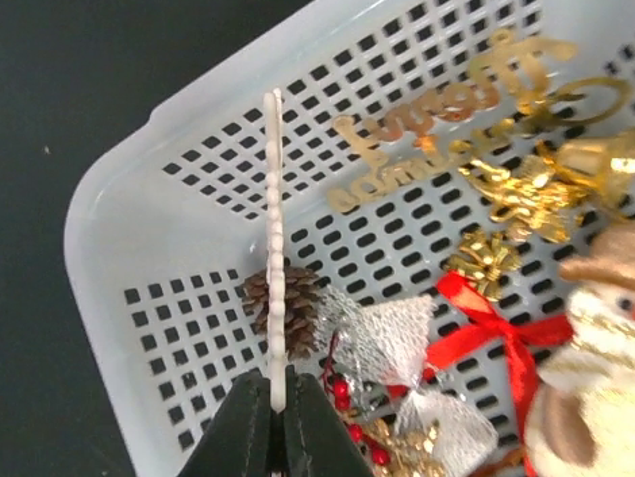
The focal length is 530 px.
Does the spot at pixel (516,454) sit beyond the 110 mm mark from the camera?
yes
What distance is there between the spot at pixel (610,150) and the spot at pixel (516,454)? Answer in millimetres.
137
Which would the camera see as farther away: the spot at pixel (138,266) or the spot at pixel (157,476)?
spot at pixel (138,266)
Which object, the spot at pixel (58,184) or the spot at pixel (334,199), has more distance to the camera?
spot at pixel (58,184)
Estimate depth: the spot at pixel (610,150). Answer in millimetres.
228
